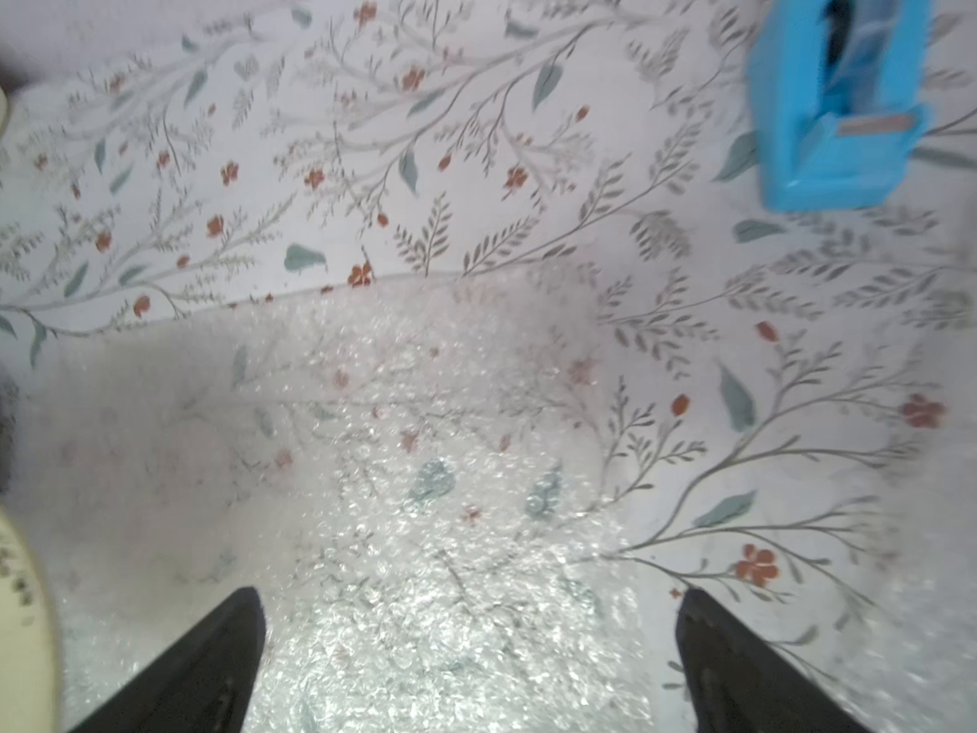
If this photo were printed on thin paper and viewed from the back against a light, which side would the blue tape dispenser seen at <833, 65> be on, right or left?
left
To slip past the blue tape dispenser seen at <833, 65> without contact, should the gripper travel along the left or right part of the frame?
left
